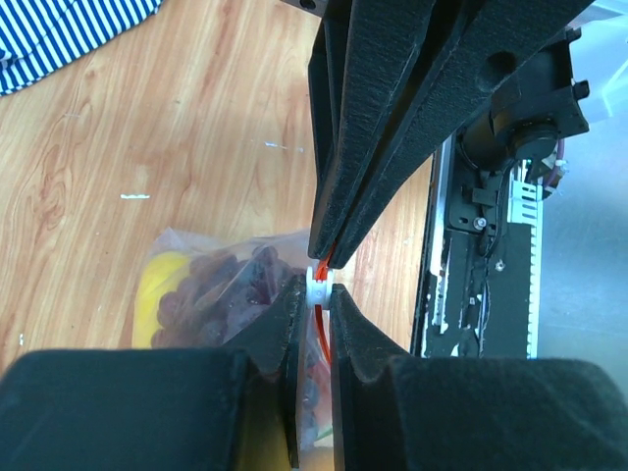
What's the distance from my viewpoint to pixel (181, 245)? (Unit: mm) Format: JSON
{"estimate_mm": 365}

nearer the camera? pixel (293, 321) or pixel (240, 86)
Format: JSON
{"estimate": "pixel (293, 321)"}

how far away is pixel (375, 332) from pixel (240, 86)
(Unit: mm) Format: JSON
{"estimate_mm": 379}

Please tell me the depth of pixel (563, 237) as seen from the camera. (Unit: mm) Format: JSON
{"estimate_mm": 440}

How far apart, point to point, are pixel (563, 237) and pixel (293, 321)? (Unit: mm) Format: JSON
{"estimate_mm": 448}

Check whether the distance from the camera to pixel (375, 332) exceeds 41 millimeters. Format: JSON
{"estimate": true}

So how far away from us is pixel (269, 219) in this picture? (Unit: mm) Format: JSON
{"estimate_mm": 386}

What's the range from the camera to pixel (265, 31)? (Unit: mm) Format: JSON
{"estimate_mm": 425}

